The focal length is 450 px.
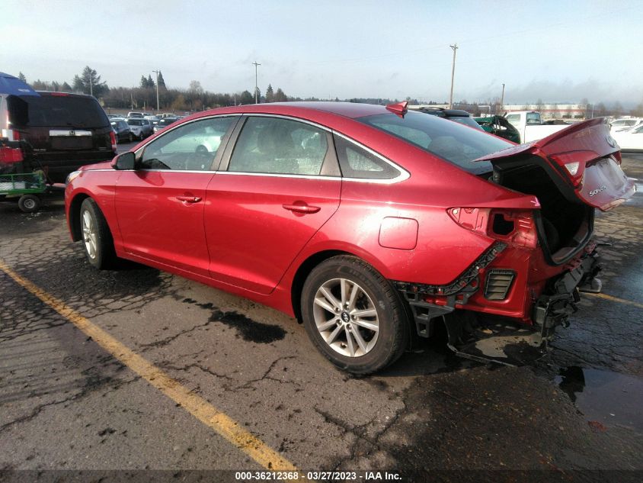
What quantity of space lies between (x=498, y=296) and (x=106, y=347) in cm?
266

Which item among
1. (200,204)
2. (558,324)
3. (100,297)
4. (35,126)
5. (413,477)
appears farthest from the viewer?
(35,126)

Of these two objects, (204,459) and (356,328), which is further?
(356,328)

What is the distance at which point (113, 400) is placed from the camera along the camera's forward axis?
8.67 ft

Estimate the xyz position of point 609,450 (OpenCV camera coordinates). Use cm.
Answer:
(141, 102, 223)

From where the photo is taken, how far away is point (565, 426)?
2413mm

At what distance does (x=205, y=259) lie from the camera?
3614mm

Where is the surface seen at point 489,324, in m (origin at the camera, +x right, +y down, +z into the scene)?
(0.98, 0.49, 2.66)

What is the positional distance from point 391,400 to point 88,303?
2.87 meters

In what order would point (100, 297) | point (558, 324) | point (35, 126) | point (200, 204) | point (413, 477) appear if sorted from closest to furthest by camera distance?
point (413, 477) → point (558, 324) → point (200, 204) → point (100, 297) → point (35, 126)

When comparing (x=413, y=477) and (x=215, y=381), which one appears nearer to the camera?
(x=413, y=477)

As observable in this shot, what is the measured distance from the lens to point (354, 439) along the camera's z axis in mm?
2336

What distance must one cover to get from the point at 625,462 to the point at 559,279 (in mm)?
977

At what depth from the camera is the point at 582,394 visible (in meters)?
2.68

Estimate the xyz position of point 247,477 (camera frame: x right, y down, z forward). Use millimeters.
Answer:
(-345, 1092, 2108)

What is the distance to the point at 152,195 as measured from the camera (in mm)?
3892

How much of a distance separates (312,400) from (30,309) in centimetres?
276

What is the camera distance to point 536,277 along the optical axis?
8.07ft

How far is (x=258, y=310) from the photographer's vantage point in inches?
153

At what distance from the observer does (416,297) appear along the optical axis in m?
2.53

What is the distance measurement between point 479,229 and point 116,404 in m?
2.25

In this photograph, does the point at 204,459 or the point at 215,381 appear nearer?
the point at 204,459

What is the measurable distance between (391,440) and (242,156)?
2.20m
